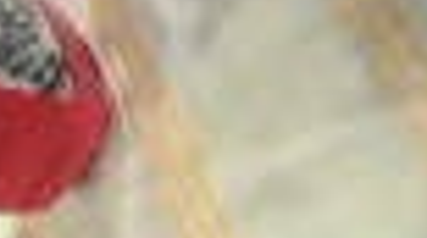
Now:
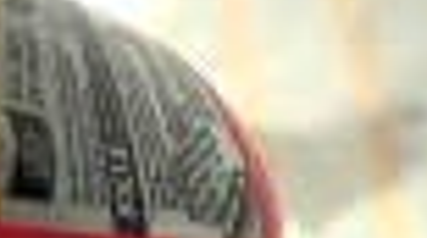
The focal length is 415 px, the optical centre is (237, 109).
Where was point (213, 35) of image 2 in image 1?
out of view
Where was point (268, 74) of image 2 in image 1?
out of view
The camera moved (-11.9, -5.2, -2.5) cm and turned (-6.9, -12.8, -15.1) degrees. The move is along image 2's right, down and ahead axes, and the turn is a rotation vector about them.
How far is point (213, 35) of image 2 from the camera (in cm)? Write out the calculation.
Same point in image 1: out of view, so can't triangulate
Depth ≈ 25.3 cm
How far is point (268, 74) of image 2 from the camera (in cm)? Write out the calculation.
Same point in image 1: out of view, so can't triangulate
Depth ≈ 22.7 cm
